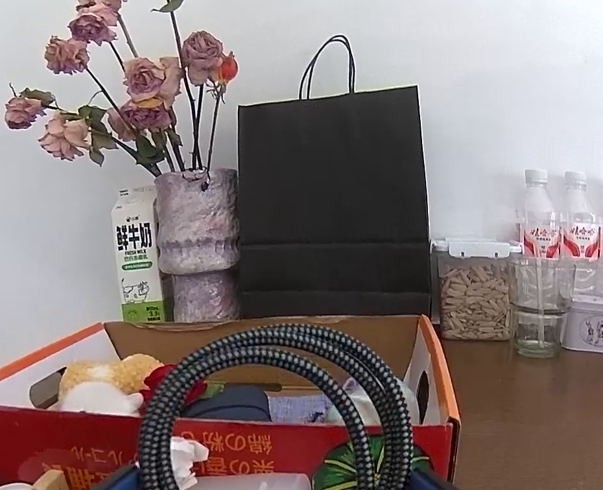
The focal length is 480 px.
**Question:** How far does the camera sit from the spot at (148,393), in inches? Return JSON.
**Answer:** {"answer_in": 13.6}

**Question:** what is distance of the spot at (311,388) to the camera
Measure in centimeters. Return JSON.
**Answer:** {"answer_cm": 44.3}

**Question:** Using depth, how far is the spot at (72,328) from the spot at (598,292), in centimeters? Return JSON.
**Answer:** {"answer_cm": 94.9}

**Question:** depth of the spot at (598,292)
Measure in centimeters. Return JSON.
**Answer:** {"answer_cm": 58.6}

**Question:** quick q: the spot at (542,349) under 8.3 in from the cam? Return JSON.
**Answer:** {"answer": false}

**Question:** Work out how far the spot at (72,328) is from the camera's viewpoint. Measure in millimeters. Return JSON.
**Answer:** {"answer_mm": 905}

